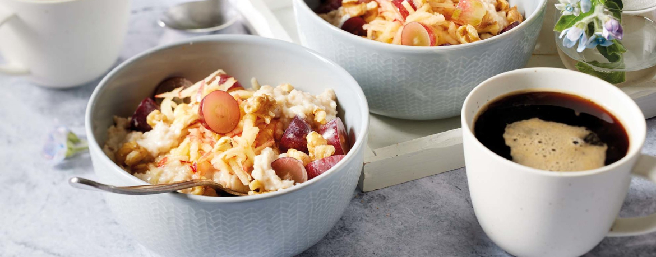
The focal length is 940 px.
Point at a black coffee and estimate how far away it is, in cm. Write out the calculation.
Location: (551, 131)
Opposite edges: (475, 122), (627, 141)
Size in pixels = √((627 - 475)² + (141 - 122)²) = 153 px
Actual size ≈ 7.8 cm
Distance from the camera = focal length · actual size / size in pixels = 940 · 7.8 / 153 = 47.9 cm
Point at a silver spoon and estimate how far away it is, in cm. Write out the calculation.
Location: (148, 187)
Opposite edges: (68, 182), (246, 194)
Size in pixels = √((246 - 68)² + (194 - 182)²) = 178 px
Actual size ≈ 8.5 cm
Distance from the camera = focal length · actual size / size in pixels = 940 · 8.5 / 178 = 44.9 cm
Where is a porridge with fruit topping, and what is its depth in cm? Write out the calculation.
Location: (229, 135)
Opposite edges: (109, 137), (347, 135)
Size in pixels = √((347 - 109)² + (137 - 135)²) = 238 px
Actual size ≈ 13.3 cm
Distance from the camera = focal length · actual size / size in pixels = 940 · 13.3 / 238 = 52.5 cm
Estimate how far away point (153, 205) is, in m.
0.466
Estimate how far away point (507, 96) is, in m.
0.499
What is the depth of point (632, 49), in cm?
58.1
